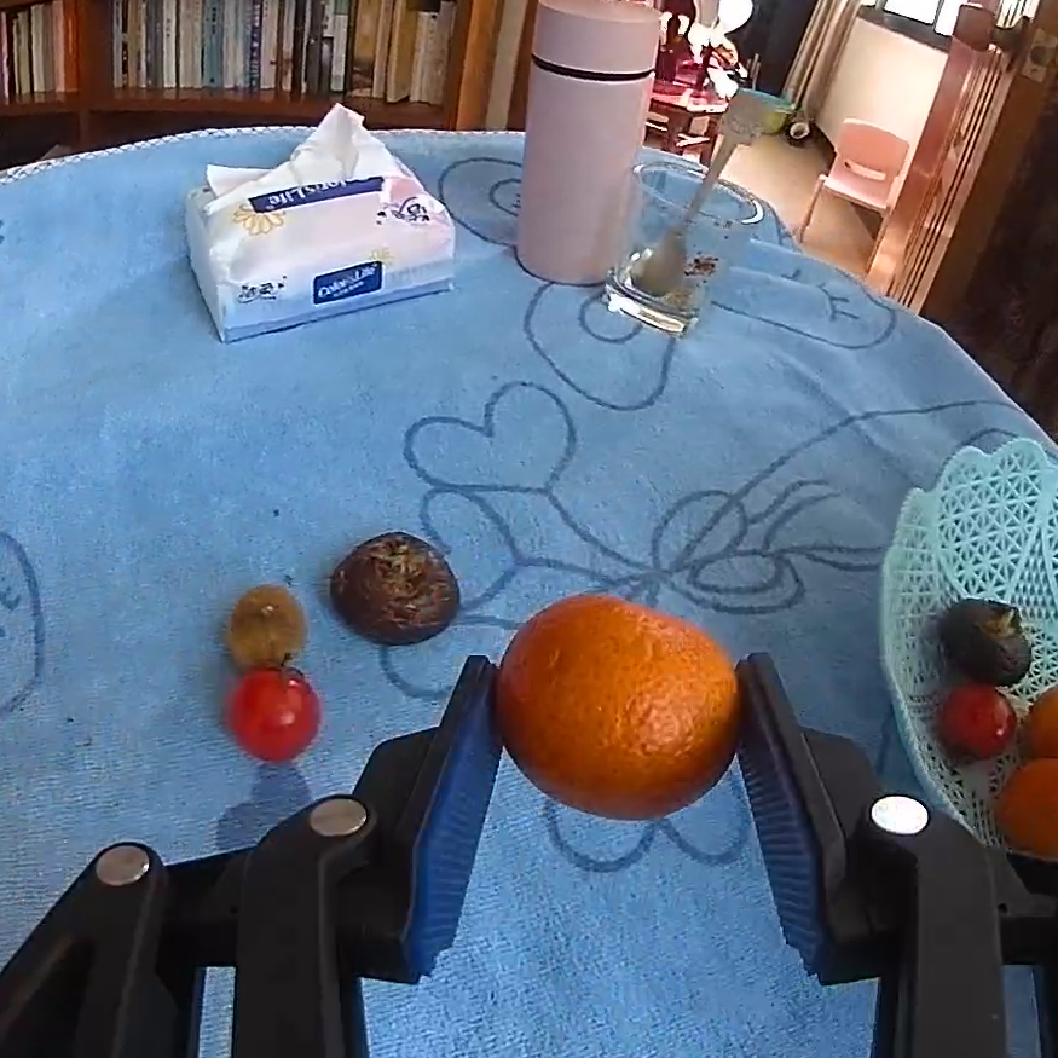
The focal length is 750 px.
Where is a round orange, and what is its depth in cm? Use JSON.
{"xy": [618, 706], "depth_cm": 10.0}
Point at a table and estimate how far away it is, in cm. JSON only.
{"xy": [81, 411], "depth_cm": 25.5}
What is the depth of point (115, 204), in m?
0.35
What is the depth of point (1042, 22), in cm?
54.0
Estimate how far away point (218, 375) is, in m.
0.29
